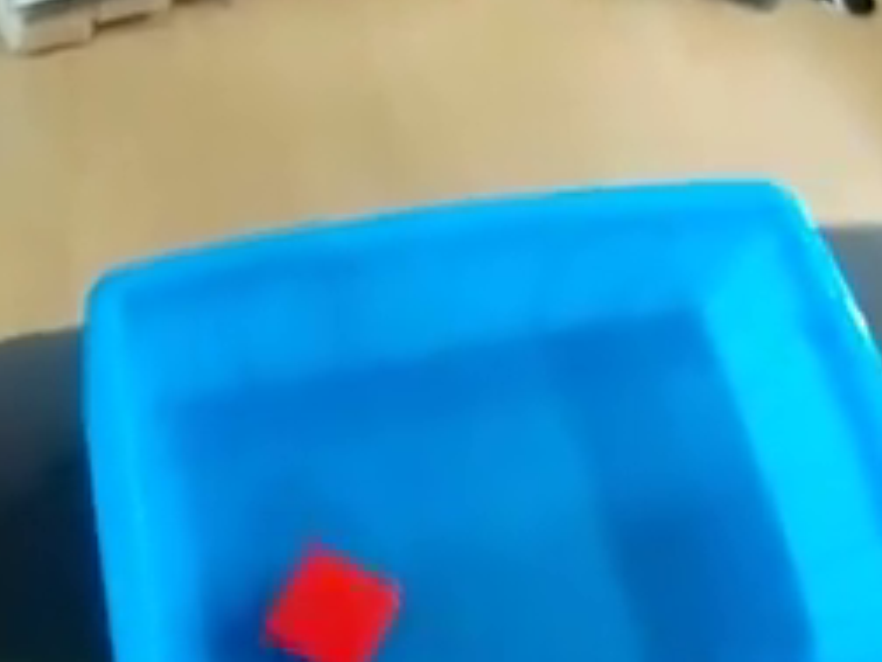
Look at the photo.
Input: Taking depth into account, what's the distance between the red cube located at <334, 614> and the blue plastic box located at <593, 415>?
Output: About 5in apart.
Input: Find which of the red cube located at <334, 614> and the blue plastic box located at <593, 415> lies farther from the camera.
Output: My answer is the blue plastic box.
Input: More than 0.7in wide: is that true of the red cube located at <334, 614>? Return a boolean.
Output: true
